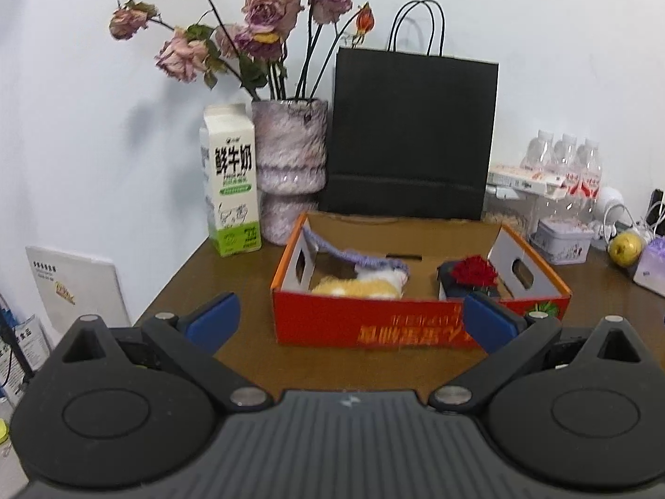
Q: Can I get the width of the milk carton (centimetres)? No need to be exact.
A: 8 centimetres
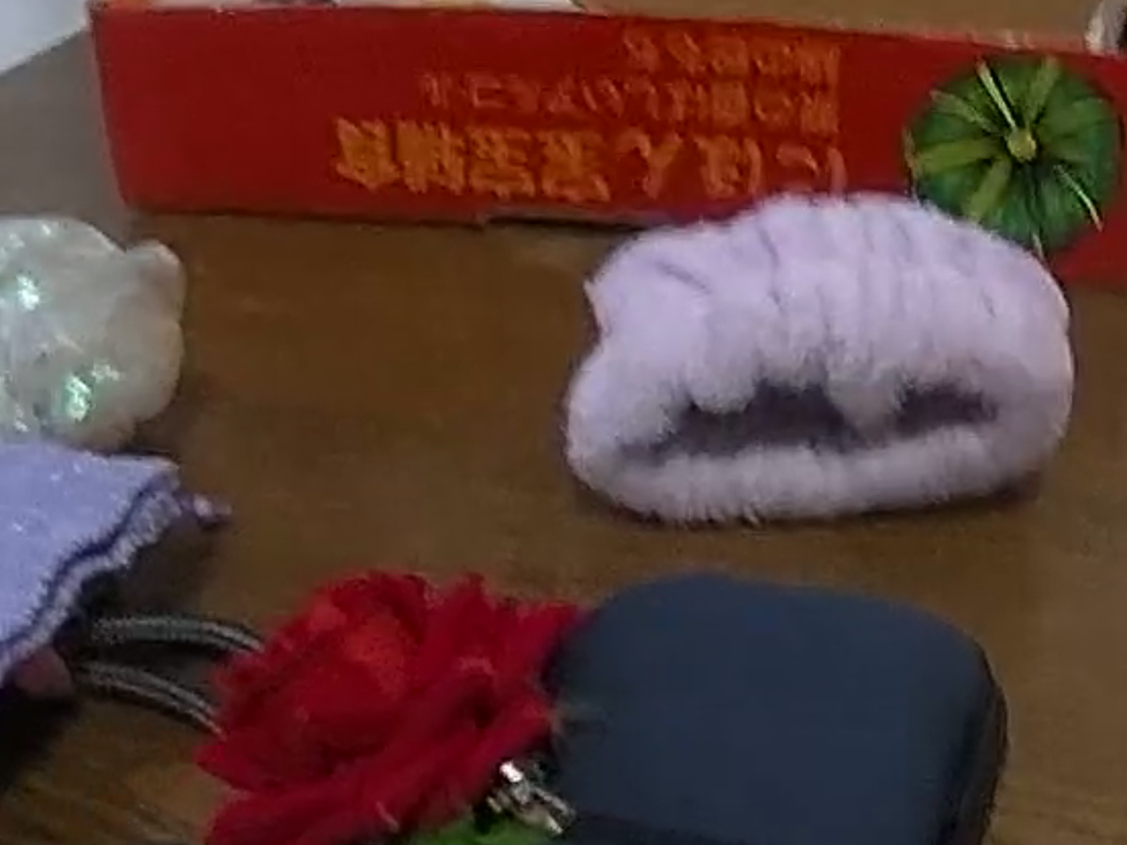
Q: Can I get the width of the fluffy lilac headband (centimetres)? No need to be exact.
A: 7 centimetres
